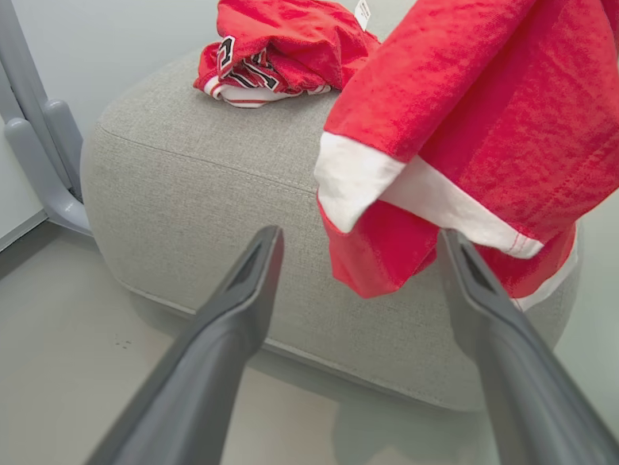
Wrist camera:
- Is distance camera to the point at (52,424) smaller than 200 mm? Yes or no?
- no
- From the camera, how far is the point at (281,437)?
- The camera is 502 mm from the point at (281,437).
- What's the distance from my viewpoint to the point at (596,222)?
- Somewhere near 815 mm.
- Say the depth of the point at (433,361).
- Maybe 367 mm.
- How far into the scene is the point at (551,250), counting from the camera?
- 187 mm or so.
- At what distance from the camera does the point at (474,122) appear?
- Depth: 175 mm.
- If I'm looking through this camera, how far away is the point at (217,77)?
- Depth: 386 mm.
